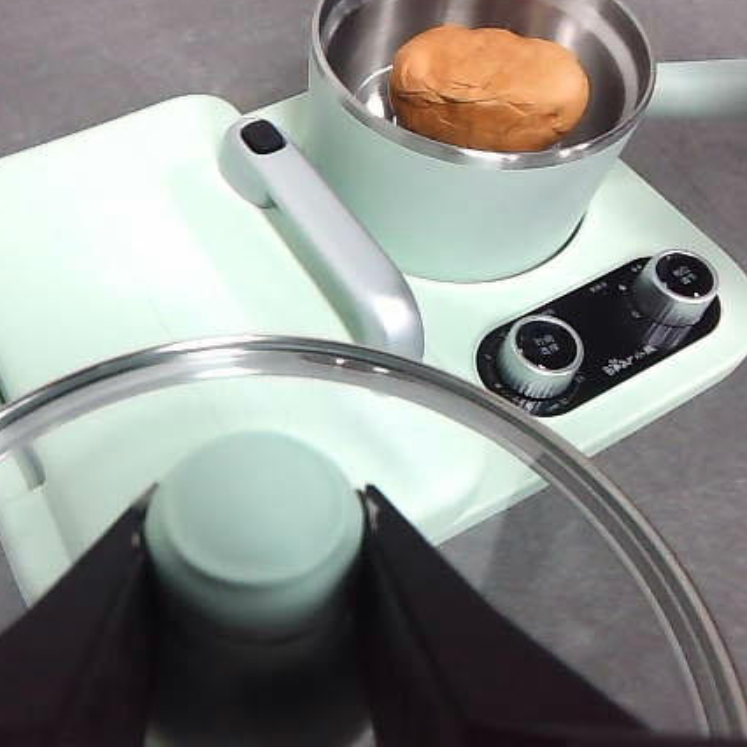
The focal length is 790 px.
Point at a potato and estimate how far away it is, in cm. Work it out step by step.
Location: (490, 86)
Opposite edges: (390, 83), (590, 96)
Span in the image = √((590 − 390)² + (96 − 83)²) = 200 px
Actual span ≈ 9.2 cm
Depth = focal length × actual span / span in the image = 790 × 9.2 / 200 = 36.3 cm
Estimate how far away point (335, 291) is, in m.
0.33
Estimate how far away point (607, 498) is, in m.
0.16
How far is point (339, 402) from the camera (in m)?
0.19
